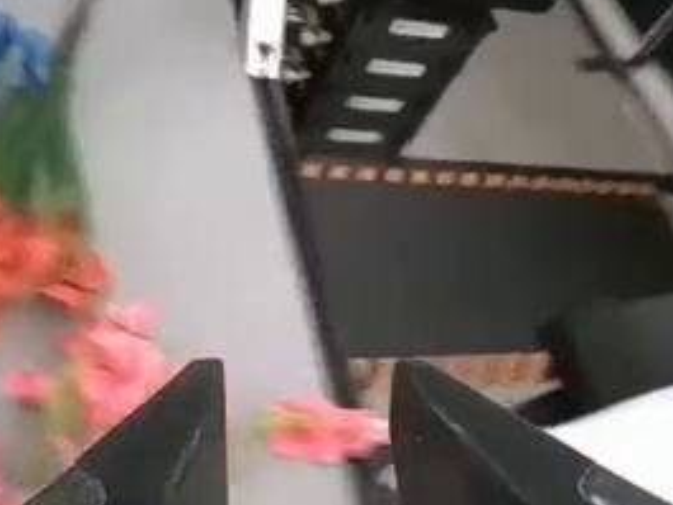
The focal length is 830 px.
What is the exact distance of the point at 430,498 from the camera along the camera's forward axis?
3.58 inches

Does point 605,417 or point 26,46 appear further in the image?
point 605,417

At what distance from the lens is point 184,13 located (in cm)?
53.1

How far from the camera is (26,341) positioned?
0.361 metres

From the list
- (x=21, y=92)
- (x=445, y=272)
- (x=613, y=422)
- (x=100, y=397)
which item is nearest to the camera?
(x=100, y=397)

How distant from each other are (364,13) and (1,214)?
15.36 inches

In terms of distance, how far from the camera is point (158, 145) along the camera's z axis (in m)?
0.460

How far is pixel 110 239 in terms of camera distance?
41.2 cm

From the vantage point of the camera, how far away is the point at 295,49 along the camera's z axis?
0.682 metres

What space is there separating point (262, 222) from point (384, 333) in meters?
1.121

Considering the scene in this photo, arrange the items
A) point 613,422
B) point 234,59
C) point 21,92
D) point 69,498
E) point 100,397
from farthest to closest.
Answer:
point 613,422, point 234,59, point 21,92, point 100,397, point 69,498

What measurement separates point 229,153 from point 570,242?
153.7 centimetres

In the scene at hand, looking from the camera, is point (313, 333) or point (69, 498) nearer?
point (69, 498)

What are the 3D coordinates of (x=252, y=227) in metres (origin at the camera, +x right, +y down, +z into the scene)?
(-0.048, -0.014, 0.453)

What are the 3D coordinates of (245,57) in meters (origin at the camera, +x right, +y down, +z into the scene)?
(-0.060, -0.126, 0.529)

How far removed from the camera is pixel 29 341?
1.186 ft

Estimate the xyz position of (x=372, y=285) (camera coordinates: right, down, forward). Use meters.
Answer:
(0.063, 0.064, 1.620)

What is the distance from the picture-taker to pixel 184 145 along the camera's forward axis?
1.536 feet

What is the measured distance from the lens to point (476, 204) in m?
1.864

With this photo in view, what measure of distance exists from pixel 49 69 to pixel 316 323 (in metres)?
0.199

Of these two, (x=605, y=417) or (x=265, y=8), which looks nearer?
(x=265, y=8)

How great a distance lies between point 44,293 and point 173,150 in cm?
12.8

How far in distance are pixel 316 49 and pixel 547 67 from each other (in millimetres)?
1756
